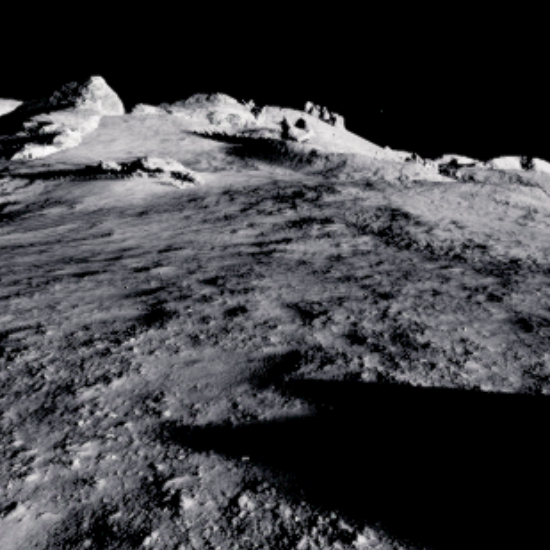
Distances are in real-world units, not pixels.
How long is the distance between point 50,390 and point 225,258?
9.05m

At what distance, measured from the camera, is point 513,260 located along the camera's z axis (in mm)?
16366

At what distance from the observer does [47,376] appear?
549 centimetres

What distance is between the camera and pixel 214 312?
322 inches

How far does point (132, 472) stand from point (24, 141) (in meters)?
66.4

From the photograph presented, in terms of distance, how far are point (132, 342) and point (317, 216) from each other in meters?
19.1

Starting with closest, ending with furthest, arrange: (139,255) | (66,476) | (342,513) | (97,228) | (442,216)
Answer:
(342,513) → (66,476) → (139,255) → (97,228) → (442,216)

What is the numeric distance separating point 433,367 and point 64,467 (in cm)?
383

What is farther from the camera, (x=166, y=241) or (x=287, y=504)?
(x=166, y=241)

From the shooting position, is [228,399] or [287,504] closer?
[287,504]

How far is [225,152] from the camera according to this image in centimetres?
6959

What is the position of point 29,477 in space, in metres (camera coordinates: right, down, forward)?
(-1.57, 1.29, 3.72)

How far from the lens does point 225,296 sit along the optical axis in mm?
9296

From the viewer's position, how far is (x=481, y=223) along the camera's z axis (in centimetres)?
2643

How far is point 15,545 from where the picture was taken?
3071 millimetres

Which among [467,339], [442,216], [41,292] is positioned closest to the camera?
[467,339]

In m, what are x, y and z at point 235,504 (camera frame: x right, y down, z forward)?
(-0.23, 1.37, 3.49)

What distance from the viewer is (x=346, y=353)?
648 centimetres

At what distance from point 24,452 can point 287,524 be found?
6.44 feet

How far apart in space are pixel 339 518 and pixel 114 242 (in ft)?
48.5

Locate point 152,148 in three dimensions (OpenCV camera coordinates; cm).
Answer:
(-1417, -1473, 6517)

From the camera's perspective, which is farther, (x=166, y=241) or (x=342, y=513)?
(x=166, y=241)

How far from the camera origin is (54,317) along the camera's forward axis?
7612 millimetres
